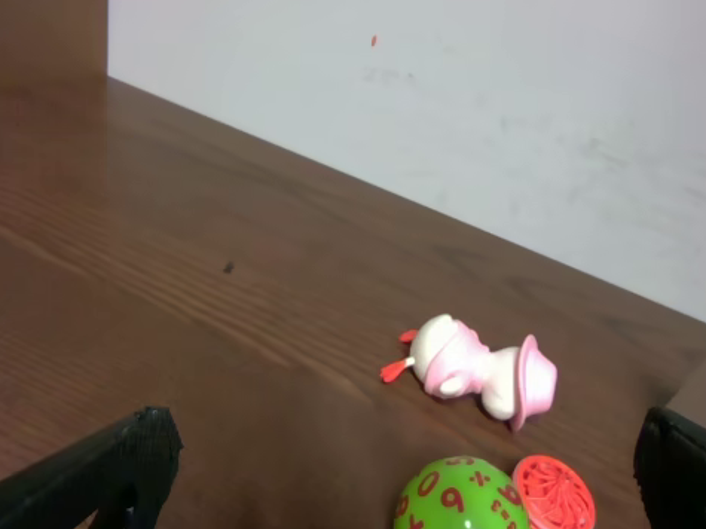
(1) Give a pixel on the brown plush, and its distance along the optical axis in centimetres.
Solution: No brown plush in view
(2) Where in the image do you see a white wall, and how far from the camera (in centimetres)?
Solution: column 515, row 100, 53.0 centimetres
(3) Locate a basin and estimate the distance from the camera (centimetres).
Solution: No basin in view
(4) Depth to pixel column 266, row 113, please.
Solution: 64.2 centimetres
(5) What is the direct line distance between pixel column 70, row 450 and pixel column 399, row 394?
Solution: 28.2 centimetres
